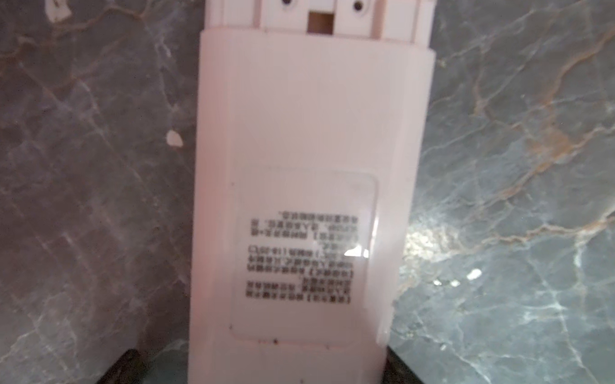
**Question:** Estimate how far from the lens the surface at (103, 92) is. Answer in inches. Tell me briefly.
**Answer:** Looks like 3.0 inches.

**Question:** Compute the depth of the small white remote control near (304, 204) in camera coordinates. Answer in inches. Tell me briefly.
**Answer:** About 2.9 inches.

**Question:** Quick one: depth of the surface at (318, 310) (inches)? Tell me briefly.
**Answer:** Close to 3.1 inches.

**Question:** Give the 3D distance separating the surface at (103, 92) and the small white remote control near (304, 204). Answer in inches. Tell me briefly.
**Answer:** Around 2.4 inches.

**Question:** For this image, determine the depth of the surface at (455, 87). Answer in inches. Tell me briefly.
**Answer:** 3.6 inches from the camera.

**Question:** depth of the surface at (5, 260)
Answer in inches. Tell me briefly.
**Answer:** Approximately 3.1 inches.

